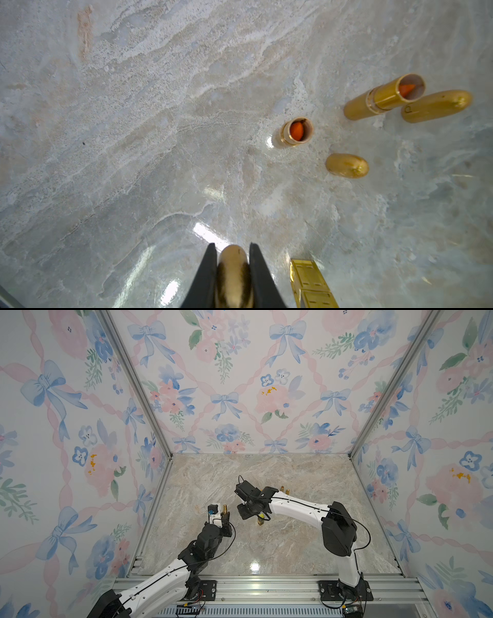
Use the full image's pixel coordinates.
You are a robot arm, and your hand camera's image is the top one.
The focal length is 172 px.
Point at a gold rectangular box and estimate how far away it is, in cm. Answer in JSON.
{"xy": [310, 280], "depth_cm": 14.2}
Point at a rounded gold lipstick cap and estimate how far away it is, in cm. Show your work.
Location: (232, 264)
Endpoints: (216, 276), (250, 276)
Size in the image = 250 - 216 = 34 px
True size ≈ 1.4 cm
Distance = focal length · true size / size in the image = 172 · 1.4 / 34 = 7.1 cm
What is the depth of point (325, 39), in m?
0.163
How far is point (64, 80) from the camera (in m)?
0.196
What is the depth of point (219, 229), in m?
0.177
